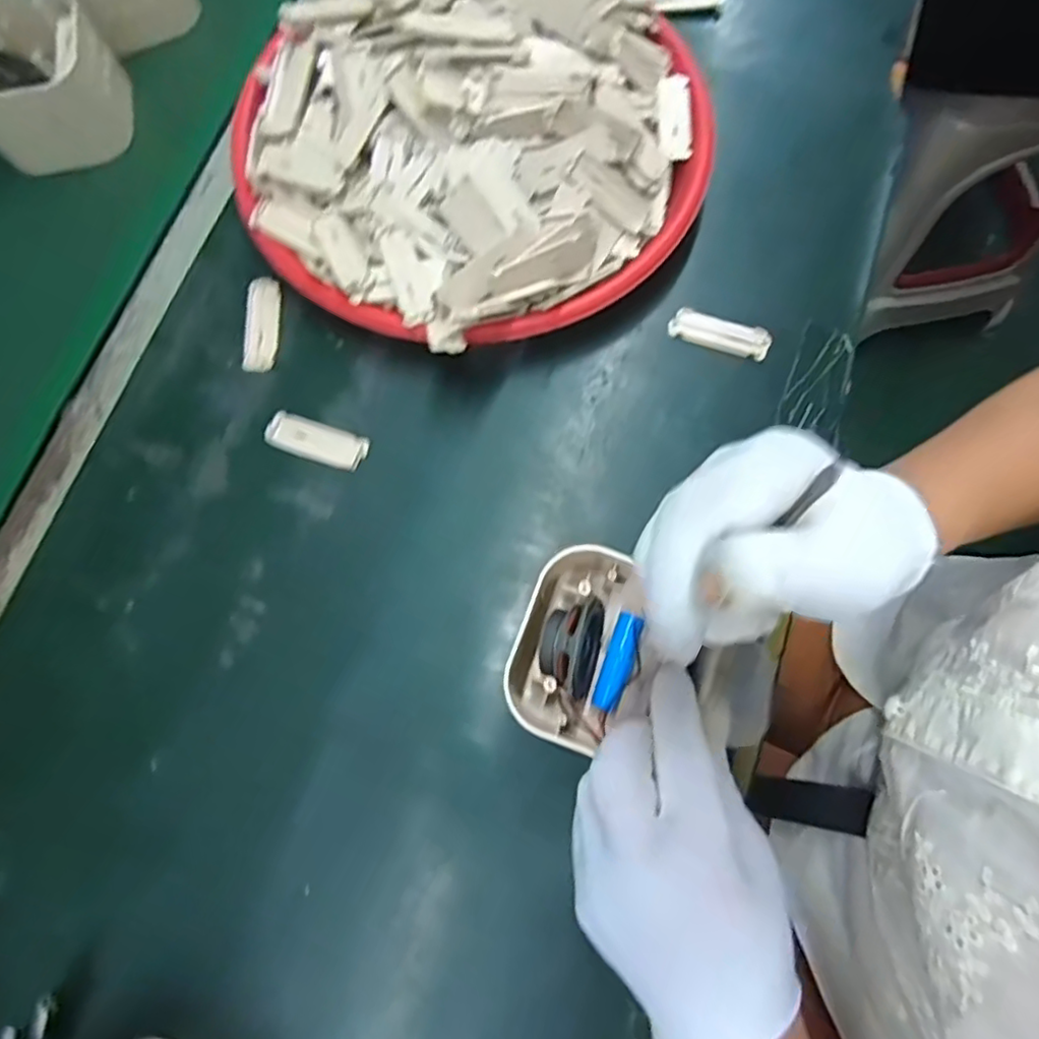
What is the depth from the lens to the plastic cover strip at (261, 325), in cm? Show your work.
Edges: (266, 277), (258, 373)
Real span across the view ≈ 6.0 cm
Span in the image = √((266 − 258)² + (373 − 277)²) = 96 px
Focal length ≈ 640 px
Distance from the camera = focal length × real span / span in the image = 640 × 6.0 / 96 = 40.0 cm
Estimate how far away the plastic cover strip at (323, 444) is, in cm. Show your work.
Edges: (266, 426), (365, 458)
Real span across the view ≈ 6.1 cm
Span in the image = √((365 − 266)² + (458 − 426)²) = 104 px
Distance from the camera = focal length × real span / span in the image = 640 × 6.1 / 104 = 37.5 cm
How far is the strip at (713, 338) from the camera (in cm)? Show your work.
Edges: (669, 322), (770, 348)
Real span across the view ≈ 6.4 cm
Span in the image = √((770 − 669)² + (348 − 322)²) = 104 px
Distance from the camera = focal length × real span / span in the image = 640 × 6.4 / 104 = 39.4 cm
